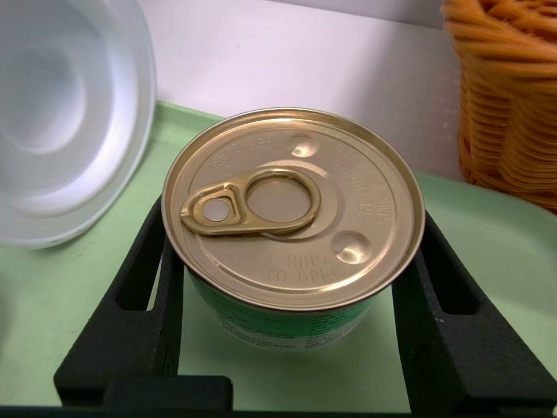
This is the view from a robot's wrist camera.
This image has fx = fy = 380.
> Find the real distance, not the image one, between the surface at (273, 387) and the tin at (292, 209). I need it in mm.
66 mm
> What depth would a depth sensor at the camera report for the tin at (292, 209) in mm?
108 mm
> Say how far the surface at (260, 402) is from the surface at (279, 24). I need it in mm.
273 mm
